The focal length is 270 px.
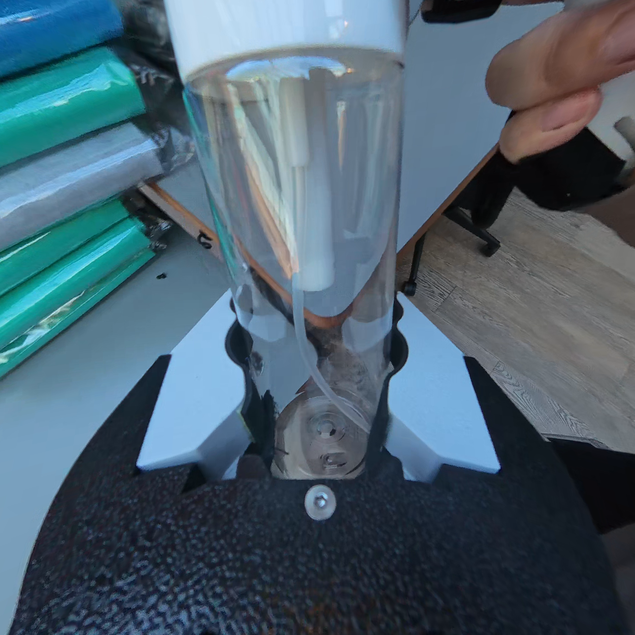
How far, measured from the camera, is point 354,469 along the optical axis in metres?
0.108

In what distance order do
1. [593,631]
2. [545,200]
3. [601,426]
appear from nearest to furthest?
[593,631], [545,200], [601,426]

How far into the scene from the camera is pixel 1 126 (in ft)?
0.652

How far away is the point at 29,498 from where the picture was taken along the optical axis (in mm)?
279

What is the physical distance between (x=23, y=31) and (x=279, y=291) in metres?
0.301

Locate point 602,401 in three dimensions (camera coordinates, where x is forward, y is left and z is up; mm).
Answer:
(980, -1050, -310)

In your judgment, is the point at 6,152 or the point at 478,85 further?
the point at 478,85

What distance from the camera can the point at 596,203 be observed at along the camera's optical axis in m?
0.116

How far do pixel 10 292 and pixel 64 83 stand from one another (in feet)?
0.664

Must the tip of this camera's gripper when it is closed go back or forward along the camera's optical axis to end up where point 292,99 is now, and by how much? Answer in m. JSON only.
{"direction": "back", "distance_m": 0.093}

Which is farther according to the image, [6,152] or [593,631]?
[6,152]

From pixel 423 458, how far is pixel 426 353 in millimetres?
36

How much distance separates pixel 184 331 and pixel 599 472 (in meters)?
0.470

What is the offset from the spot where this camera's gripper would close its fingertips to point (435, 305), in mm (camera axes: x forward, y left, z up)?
(980, -502, 35)

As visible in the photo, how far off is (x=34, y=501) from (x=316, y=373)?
15.37 inches

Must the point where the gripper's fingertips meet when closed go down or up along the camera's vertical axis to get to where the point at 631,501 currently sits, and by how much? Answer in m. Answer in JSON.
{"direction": "down", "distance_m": 0.172}

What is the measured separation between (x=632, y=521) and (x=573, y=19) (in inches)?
13.31

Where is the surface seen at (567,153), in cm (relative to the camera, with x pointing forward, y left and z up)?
(9.9, -9.3, 6.1)

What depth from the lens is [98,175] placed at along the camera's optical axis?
0.240 m

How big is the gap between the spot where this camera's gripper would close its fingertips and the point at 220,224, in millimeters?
79

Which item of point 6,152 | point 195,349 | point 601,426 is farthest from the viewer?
point 601,426

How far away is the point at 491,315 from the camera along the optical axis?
110.8 centimetres

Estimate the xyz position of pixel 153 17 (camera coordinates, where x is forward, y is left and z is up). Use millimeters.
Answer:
(215, 132, 243)

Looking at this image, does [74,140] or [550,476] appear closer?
[550,476]

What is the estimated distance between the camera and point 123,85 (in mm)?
226

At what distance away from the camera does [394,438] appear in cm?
7.1

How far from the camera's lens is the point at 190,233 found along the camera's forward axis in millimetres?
347
